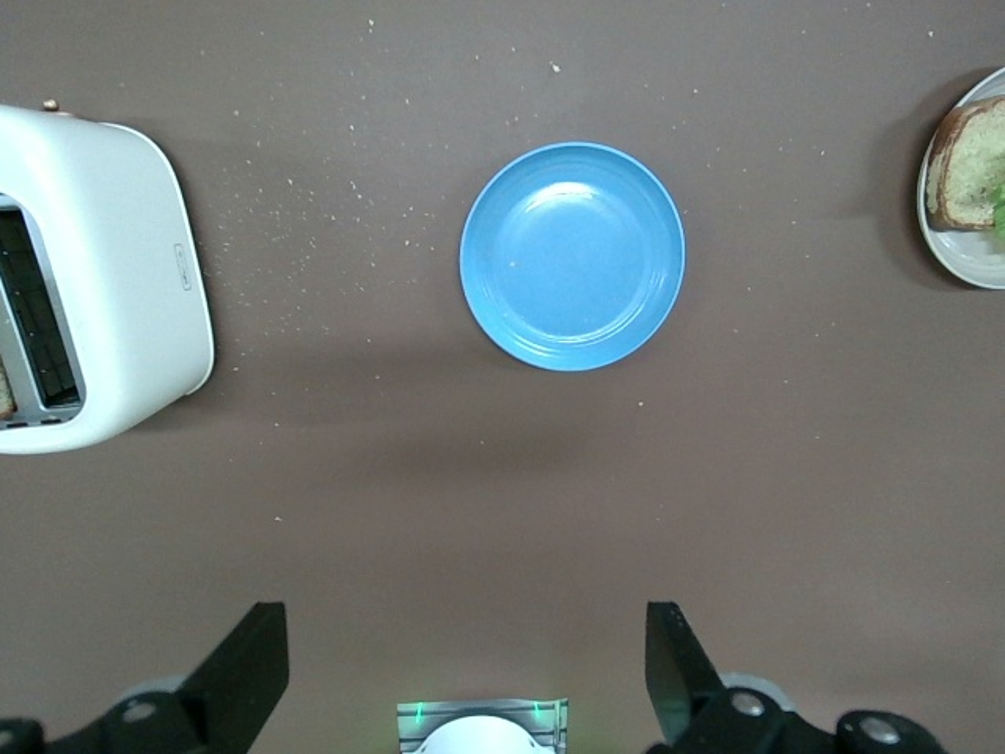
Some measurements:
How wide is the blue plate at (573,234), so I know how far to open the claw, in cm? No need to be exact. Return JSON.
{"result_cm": 20}

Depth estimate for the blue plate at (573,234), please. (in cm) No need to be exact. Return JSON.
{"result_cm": 54}

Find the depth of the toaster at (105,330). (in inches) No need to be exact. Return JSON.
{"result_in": 15}

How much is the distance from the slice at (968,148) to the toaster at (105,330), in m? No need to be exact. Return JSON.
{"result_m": 0.68}

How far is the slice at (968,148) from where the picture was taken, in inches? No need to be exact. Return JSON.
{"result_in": 20}

